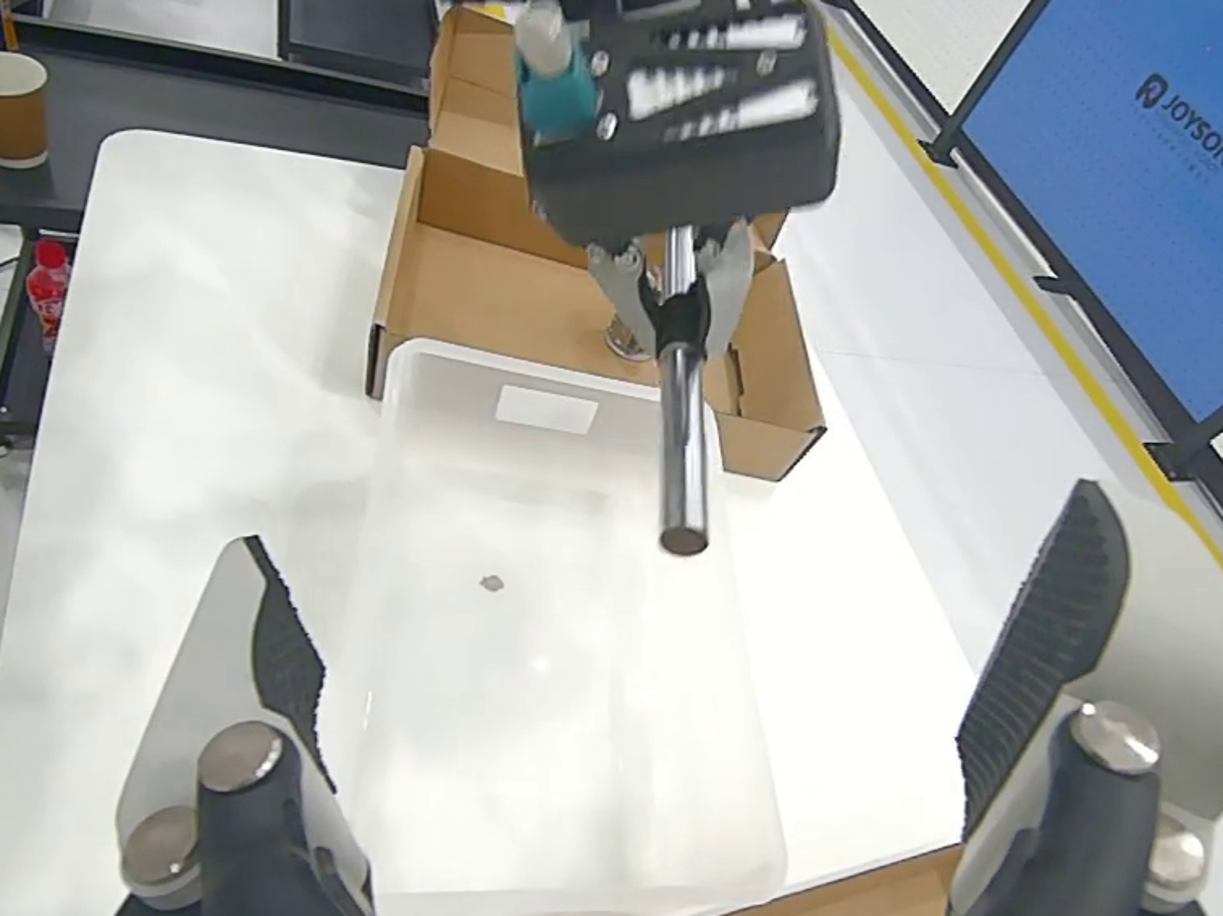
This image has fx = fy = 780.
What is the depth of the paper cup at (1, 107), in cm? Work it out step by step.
True size: about 10.3 cm
Endpoints: (1, 52), (1, 165)
Apparent size = 165 - 52 = 113 px
Depth = focal length * true size / apparent size = 780 * 10.3 / 113 = 71.1 cm
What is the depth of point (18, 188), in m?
0.703
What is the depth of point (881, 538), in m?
0.599
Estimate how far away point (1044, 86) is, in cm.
219.5
